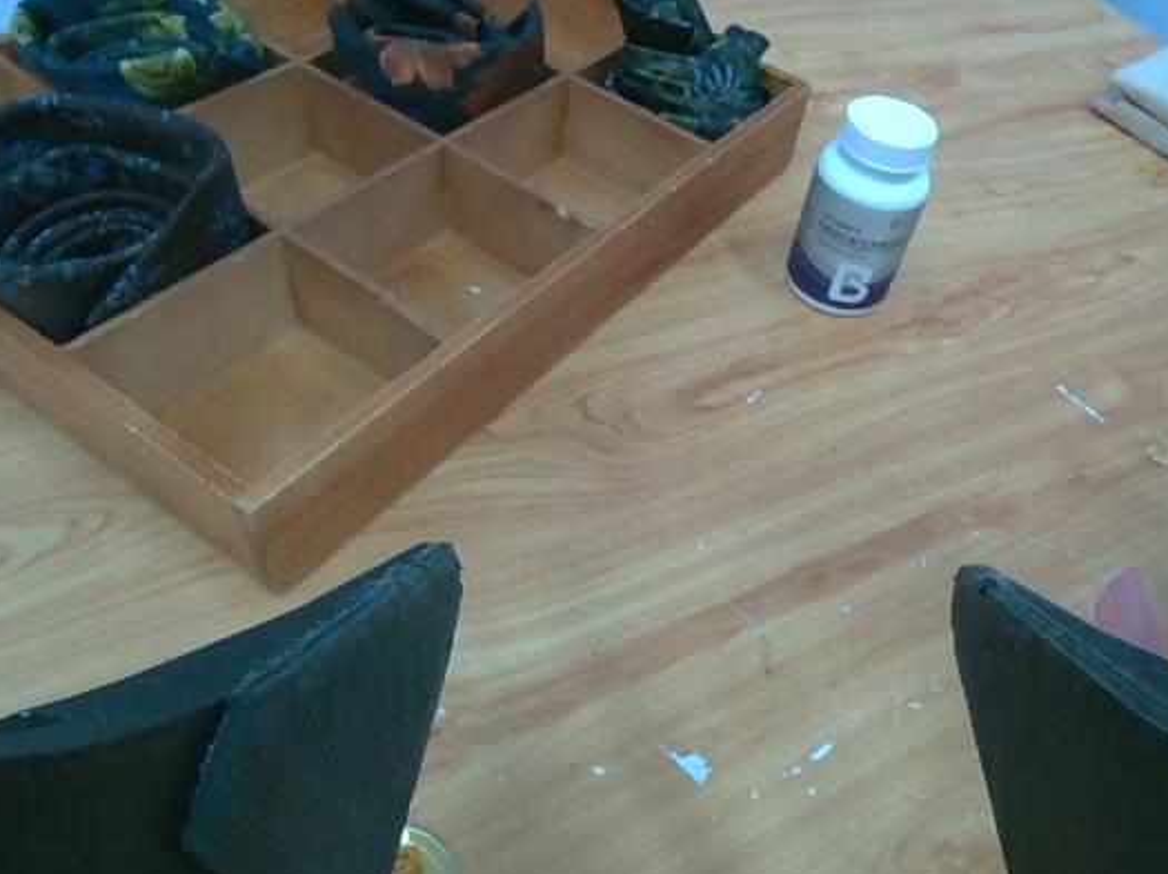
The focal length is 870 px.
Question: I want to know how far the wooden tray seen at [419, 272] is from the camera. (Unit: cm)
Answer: 37.4 cm.

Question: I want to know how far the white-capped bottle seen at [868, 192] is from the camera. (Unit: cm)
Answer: 35.9 cm.

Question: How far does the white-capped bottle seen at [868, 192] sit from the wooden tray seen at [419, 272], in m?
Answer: 0.194 m.

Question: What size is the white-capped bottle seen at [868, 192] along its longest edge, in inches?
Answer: 3.7 in.

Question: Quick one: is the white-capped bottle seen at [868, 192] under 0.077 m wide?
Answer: Yes.

